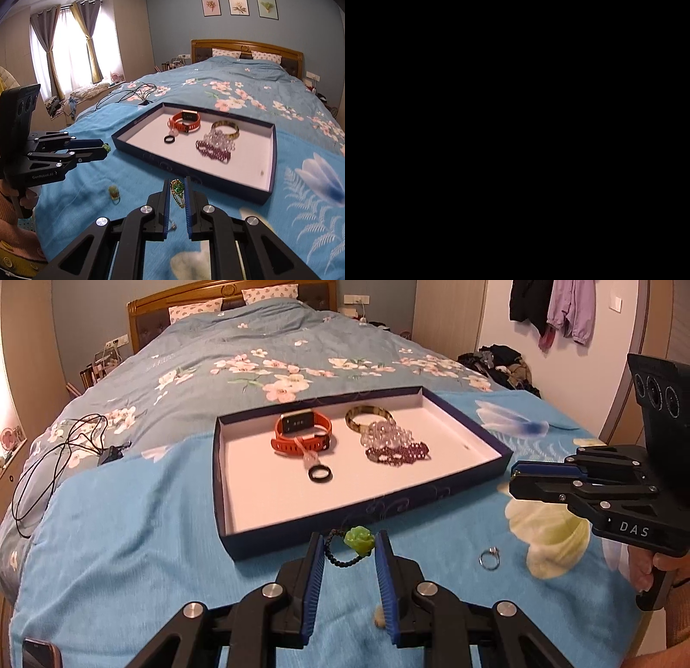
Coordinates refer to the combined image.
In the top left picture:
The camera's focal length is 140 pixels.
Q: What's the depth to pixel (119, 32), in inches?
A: 73.3
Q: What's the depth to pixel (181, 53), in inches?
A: 91.9
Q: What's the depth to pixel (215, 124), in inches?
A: 12.4
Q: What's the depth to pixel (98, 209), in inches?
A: 7.0
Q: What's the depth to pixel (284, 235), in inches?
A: 4.2
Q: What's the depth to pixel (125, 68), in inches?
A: 89.8
